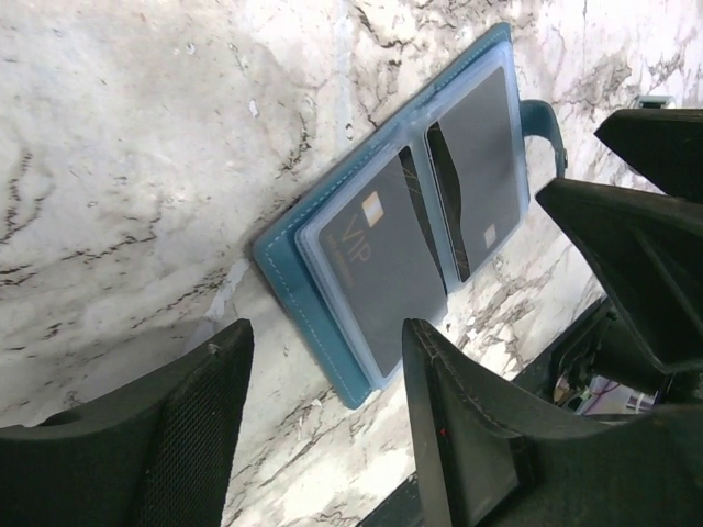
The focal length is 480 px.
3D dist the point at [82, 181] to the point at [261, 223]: 5.4 centimetres
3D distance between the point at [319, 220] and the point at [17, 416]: 9.8 centimetres
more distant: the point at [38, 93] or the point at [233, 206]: The point at [233, 206]
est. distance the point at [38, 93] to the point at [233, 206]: 5.6 centimetres
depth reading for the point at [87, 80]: 10.7 centimetres
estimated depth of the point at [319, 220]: 15.6 centimetres
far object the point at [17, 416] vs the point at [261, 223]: The point at [261, 223]
